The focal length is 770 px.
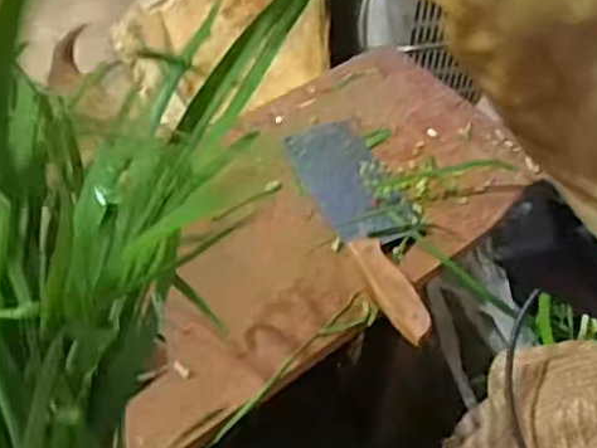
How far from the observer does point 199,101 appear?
369mm

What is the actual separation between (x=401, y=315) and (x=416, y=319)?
0.01 meters

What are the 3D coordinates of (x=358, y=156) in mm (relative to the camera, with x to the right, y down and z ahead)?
(62, -70, 789)

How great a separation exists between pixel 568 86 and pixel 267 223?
0.56 meters

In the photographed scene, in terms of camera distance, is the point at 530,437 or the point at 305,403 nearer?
the point at 530,437

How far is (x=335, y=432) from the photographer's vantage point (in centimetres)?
93.6

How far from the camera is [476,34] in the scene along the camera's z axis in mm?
180

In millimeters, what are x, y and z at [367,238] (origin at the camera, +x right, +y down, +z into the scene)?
(63, 13, 704)

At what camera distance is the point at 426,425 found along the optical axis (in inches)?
35.95

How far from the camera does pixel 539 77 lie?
183 millimetres

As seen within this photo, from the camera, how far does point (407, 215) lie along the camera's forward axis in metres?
0.73

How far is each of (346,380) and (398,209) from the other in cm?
29.5

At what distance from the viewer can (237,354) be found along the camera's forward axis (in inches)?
25.05

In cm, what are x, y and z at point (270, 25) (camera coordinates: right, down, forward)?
(-1.4, -9.5, 36.7)

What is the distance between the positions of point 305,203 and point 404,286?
0.14m

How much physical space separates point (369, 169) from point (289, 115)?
0.12 m

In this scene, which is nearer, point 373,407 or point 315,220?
point 315,220

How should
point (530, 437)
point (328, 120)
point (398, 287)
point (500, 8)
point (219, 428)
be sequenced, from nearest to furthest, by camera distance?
point (500, 8)
point (530, 437)
point (219, 428)
point (398, 287)
point (328, 120)

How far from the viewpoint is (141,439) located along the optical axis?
0.59 metres

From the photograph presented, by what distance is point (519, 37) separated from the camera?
0.583ft

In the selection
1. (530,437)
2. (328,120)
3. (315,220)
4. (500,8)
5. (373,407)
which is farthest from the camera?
(373,407)

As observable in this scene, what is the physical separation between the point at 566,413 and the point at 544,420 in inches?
0.72

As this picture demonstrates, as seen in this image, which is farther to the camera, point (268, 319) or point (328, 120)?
point (328, 120)
